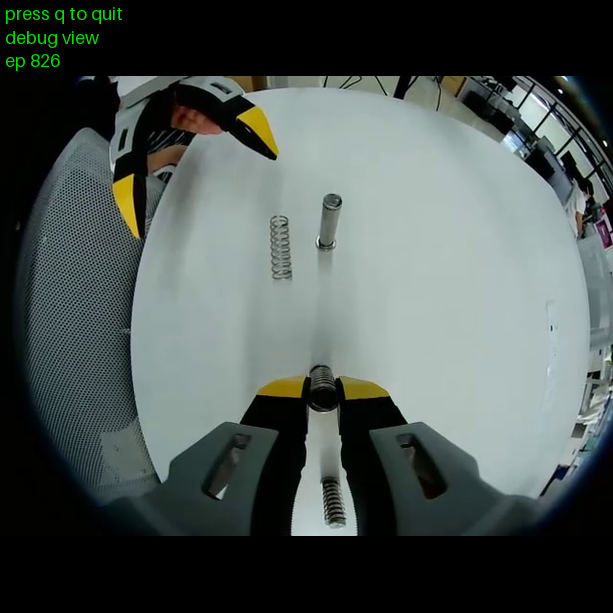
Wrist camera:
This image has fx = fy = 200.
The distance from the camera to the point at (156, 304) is 15.2 cm.
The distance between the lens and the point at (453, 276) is 17.5 cm.
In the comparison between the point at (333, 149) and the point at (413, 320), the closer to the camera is the point at (413, 320).
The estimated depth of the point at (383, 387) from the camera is 14.5 cm.
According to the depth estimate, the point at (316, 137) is 21.7 cm from the camera.
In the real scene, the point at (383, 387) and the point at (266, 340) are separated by 9.9 cm, point to point.
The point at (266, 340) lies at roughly 15.0 cm from the camera.
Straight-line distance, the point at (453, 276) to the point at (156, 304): 29.8 cm.
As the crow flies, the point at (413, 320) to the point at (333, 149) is 22.5 cm.
